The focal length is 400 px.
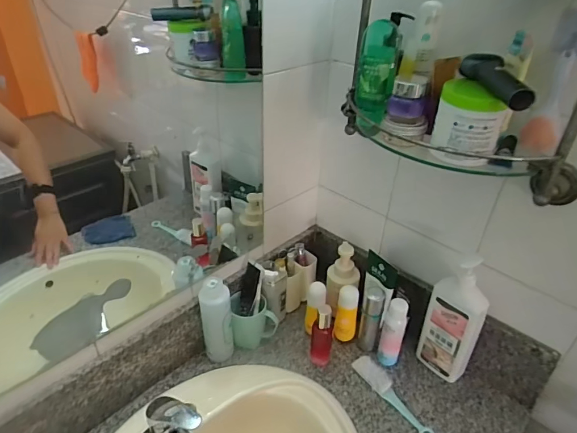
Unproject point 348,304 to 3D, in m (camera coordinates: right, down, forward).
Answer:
(0.133, 0.194, 0.876)

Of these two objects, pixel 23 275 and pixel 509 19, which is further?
pixel 23 275

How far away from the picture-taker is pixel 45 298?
1027mm

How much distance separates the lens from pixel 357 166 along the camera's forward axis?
903 millimetres

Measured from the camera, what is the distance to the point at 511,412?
784mm

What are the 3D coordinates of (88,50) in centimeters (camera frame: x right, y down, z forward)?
(-69.4, -57.8, 138.9)

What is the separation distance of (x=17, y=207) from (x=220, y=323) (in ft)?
2.491

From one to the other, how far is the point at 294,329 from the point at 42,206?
30.44 inches

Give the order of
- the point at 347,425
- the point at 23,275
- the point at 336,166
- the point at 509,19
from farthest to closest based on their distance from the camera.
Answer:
the point at 23,275 > the point at 336,166 > the point at 347,425 > the point at 509,19

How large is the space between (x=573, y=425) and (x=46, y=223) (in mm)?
1315

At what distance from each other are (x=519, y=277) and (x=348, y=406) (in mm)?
463

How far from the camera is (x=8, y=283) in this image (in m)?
1.021

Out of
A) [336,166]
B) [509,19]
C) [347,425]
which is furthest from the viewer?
[336,166]

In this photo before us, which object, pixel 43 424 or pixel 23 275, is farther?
pixel 23 275

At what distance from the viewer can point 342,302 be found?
88.0cm

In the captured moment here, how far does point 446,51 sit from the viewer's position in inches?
25.14

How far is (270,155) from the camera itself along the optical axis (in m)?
0.810

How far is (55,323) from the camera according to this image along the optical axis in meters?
0.619

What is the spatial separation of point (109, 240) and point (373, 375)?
0.837 meters

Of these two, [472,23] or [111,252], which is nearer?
[472,23]

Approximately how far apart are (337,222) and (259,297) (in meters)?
0.275

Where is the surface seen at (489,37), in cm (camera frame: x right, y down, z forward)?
(30.5, -27.3, 60.8)

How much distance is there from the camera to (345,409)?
788mm
